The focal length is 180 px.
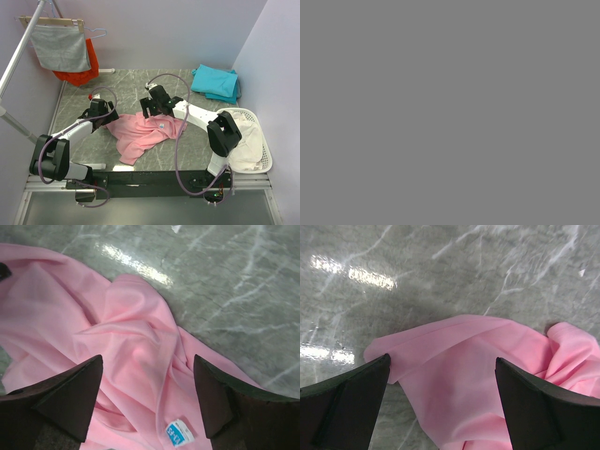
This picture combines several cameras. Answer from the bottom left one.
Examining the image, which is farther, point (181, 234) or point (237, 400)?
point (181, 234)

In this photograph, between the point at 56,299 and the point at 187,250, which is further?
the point at 56,299

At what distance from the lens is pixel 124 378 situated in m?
0.204

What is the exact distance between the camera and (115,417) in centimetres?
22.7

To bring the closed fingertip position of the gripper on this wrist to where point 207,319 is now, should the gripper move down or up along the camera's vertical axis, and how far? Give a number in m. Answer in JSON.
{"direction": "up", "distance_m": 0.039}

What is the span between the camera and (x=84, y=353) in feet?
0.694

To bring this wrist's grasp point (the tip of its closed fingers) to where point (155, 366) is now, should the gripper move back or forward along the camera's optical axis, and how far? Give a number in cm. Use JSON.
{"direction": "forward", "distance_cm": 4.6}

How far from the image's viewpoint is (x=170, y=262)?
0.217 meters

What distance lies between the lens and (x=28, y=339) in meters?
0.241

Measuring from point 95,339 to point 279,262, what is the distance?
216 millimetres

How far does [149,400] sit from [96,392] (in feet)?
0.275

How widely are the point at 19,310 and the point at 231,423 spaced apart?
10.74 inches

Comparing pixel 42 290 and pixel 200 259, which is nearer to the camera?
pixel 200 259

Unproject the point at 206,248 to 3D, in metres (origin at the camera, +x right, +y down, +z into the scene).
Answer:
(0.060, -0.100, 0.207)

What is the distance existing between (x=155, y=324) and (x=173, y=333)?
23 millimetres

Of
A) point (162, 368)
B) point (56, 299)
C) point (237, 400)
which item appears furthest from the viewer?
point (56, 299)

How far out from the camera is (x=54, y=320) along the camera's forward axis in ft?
0.777

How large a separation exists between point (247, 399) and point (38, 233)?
296 mm

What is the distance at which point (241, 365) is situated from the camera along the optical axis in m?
0.222

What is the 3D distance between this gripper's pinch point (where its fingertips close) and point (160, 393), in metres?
0.062

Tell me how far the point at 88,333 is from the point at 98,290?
0.063 m

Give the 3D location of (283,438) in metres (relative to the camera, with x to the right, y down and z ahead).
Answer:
(0.035, 0.028, 0.050)

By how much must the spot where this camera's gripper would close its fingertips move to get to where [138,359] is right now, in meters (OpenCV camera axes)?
(-0.011, 0.006, 0.049)

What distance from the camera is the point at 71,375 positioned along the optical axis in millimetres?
99

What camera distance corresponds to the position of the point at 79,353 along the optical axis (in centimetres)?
21.3

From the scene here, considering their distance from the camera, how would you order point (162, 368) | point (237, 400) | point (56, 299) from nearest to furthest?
1. point (237, 400)
2. point (162, 368)
3. point (56, 299)

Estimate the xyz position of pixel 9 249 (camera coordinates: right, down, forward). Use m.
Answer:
(-0.186, -0.113, 0.237)
